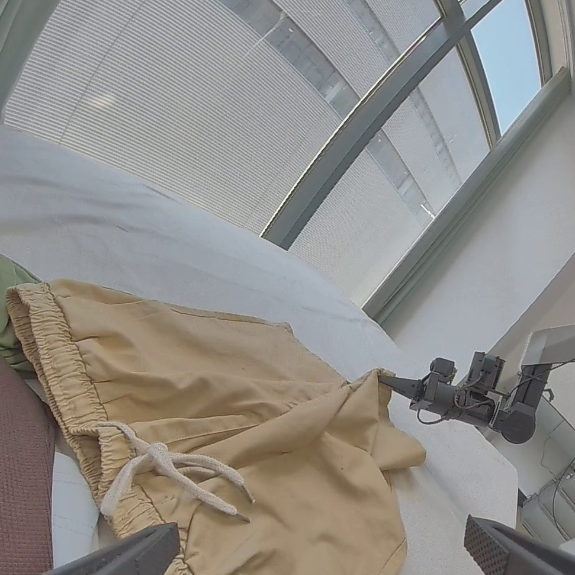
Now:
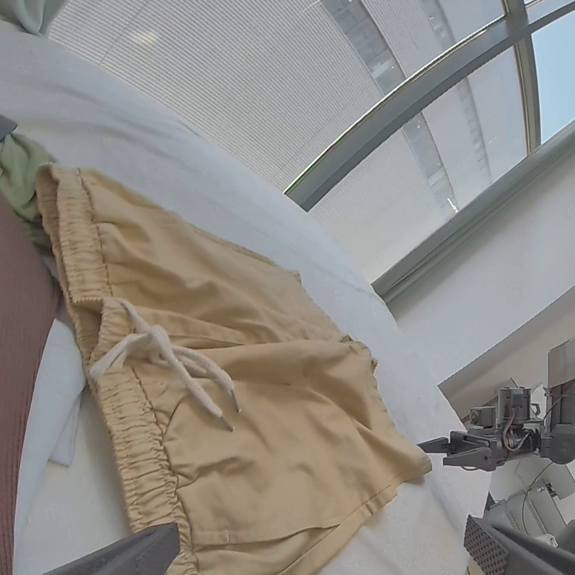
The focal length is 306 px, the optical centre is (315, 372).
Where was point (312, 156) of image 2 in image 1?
[283, 194]
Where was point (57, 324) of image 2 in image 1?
[59, 457]
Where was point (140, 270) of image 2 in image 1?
[129, 383]
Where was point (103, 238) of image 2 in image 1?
[86, 359]
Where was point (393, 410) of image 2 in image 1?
hidden
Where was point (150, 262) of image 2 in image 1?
[136, 373]
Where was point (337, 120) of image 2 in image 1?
[300, 154]
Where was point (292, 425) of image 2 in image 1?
[308, 496]
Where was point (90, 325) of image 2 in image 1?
[91, 451]
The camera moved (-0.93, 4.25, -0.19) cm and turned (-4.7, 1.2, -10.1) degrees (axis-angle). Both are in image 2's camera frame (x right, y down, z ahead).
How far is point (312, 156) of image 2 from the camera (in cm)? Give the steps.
In image 1: (283, 194)
Lens distortion: too large to triangulate
Depth ≈ 132.8 cm
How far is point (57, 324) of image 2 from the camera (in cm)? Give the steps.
In image 1: (59, 457)
Lens distortion: too large to triangulate
Depth ≈ 15.9 cm
